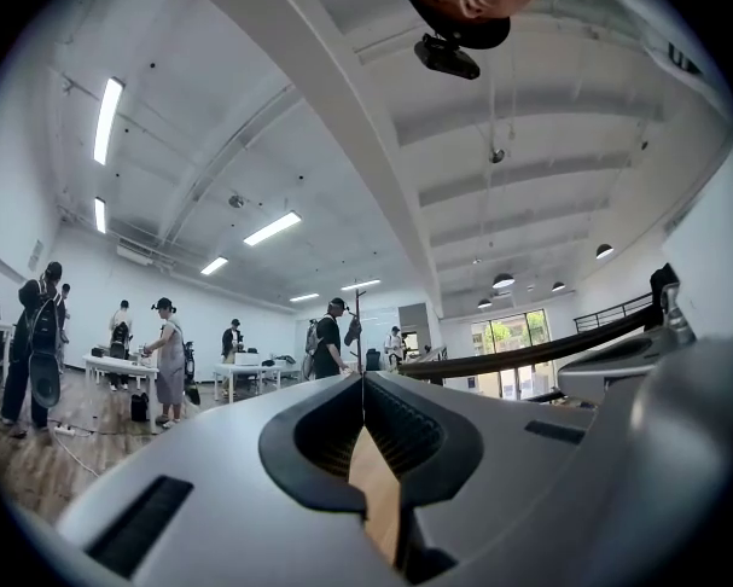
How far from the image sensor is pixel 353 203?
2921 mm

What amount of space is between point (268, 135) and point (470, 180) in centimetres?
315.3

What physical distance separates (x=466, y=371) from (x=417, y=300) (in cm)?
479.0

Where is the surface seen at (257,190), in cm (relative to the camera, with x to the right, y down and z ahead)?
(-169.3, -160.2, 232.9)

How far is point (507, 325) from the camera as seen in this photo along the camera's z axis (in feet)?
18.854

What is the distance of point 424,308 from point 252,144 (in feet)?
17.688

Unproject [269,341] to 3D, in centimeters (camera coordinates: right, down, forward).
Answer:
(-320.5, 161.7, 555.2)

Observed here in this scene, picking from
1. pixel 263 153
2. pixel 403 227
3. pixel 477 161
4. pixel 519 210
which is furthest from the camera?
pixel 519 210

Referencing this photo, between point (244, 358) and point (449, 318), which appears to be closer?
point (244, 358)

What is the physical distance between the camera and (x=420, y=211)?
322.8cm

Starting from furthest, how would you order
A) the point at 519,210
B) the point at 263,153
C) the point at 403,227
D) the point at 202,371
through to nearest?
the point at 202,371 > the point at 519,210 > the point at 263,153 > the point at 403,227

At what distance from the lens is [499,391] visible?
18.965 ft

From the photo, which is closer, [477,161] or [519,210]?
[477,161]

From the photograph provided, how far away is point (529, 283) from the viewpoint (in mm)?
5559

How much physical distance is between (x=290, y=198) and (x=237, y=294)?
11.906 ft

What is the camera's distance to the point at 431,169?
2441 mm

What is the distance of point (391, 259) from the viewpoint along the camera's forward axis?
501.4 centimetres

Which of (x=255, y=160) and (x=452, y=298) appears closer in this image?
(x=255, y=160)

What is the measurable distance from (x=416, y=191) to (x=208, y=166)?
3.148m

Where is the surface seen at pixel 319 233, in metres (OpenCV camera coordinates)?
(-0.996, -1.266, 3.655)

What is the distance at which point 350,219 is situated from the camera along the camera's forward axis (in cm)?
332.2

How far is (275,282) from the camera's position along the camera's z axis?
5.781 meters

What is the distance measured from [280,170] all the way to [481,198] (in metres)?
3.501
